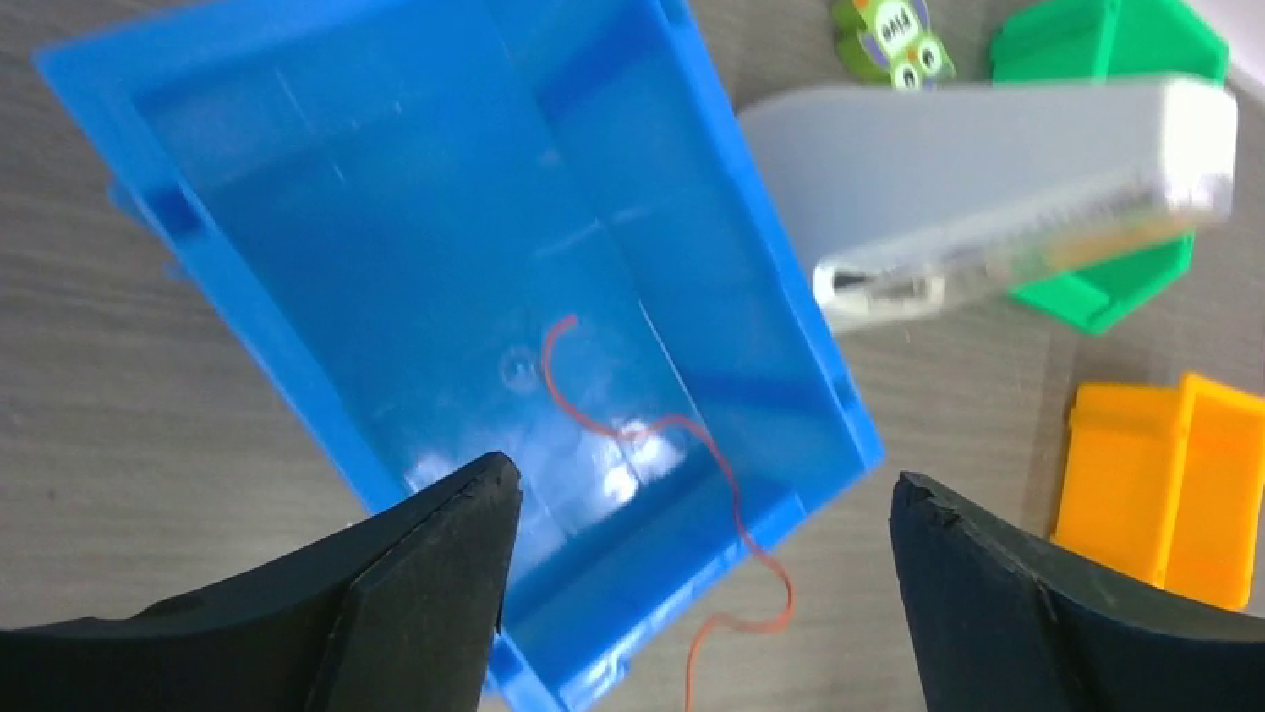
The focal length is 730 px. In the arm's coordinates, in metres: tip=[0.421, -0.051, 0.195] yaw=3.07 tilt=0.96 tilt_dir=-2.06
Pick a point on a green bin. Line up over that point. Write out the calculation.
Green bin: at (1103, 16)
Spot straight below the gripper: (490, 424)
Error right in the picture ≈ 0.291 m
Error up in the picture ≈ 0.205 m
Picture right, in the arm's axes = (cos(yaw), sin(yaw)) = (cos(3.07), sin(3.07)) = (-0.997, 0.072)
Picture up, in the arm's axes = (-sin(yaw), cos(yaw)) = (-0.072, -0.997)
Move = error right * picture right + error up * picture up = 0.291 * (-0.997, 0.072) + 0.205 * (-0.072, -0.997) = (-0.305, -0.183) m
New position = tip + move = (0.421, -0.051) + (-0.305, -0.183) = (0.116, -0.234) m
Length of the move = sqrt((-0.305)^2 + (-0.183)^2) = 0.356 m
Lined up before moving (within 0.02 m)? 0.356 >= 0.02, so no
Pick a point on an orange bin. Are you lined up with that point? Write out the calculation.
Orange bin: at (1167, 464)
Spot straight below the gripper: (490, 424)
Error right in the picture ≈ 0.385 m
Error up in the picture ≈ -0.035 m
Picture right, in the arm's axes = (cos(yaw), sin(yaw)) = (cos(3.07), sin(3.07)) = (-0.997, 0.072)
Picture up, in the arm's axes = (-sin(yaw), cos(yaw)) = (-0.072, -0.997)
Move = error right * picture right + error up * picture up = 0.385 * (-0.997, 0.072) + (-0.035) * (-0.072, -0.997) = (-0.381, 0.063) m
New position = tip + move = (0.421, -0.051) + (-0.381, 0.063) = (0.040, 0.012) m
Length of the move = sqrt((-0.381)^2 + 0.063^2) = 0.386 m
Lined up (within 0.02 m)? 0.386 >= 0.02, so no
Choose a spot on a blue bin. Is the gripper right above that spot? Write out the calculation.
Blue bin: at (430, 163)
Spot straight below the gripper: (490, 424)
Error right in the picture ≈ -0.023 m
Error up in the picture ≈ 0.104 m
Picture right, in the arm's axes = (cos(yaw), sin(yaw)) = (cos(3.07), sin(3.07)) = (-0.997, 0.072)
Picture up, in the arm's axes = (-sin(yaw), cos(yaw)) = (-0.072, -0.997)
Move = error right * picture right + error up * picture up = -0.023 * (-0.997, 0.072) + 0.104 * (-0.072, -0.997) = (0.015, -0.105) m
New position = tip + move = (0.421, -0.051) + (0.015, -0.105) = (0.436, -0.156) m
Length of the move = sqrt(0.015^2 + (-0.105)^2) = 0.106 m
Lined up (within 0.02 m)? 0.106 >= 0.02, so no
